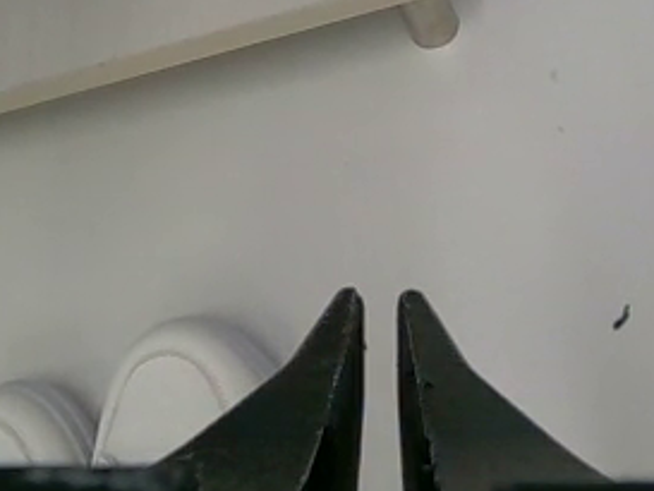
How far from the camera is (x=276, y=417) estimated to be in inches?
3.79

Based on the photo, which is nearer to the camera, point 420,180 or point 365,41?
point 420,180

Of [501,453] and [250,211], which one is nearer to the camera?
[501,453]

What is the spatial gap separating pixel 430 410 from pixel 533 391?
29.5 centimetres

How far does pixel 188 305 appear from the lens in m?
0.45

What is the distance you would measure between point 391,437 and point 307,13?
18.6cm

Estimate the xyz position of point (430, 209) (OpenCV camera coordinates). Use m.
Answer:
(0.047, -0.016, 0.423)

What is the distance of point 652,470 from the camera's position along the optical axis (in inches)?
13.95

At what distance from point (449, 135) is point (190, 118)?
13.8cm

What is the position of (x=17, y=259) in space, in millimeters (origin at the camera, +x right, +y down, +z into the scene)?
(-156, 7, 489)

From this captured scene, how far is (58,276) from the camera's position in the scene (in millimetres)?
477

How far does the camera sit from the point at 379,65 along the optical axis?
1.510 feet

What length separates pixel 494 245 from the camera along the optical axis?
40.7cm

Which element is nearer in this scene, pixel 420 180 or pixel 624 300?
pixel 624 300

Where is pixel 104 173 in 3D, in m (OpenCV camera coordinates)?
(-0.114, -0.037, 0.491)

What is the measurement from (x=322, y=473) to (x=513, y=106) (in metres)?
0.36

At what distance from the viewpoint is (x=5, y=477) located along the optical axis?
0.04m

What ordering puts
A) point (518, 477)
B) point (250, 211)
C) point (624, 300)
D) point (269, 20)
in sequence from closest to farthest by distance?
point (518, 477) < point (624, 300) < point (269, 20) < point (250, 211)

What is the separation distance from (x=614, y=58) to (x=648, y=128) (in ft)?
0.13

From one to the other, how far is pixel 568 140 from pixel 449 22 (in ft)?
0.27

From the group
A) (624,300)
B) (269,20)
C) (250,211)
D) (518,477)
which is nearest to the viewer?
(518,477)

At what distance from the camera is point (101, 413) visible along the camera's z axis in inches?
15.67

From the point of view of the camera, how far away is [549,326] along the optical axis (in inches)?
15.22
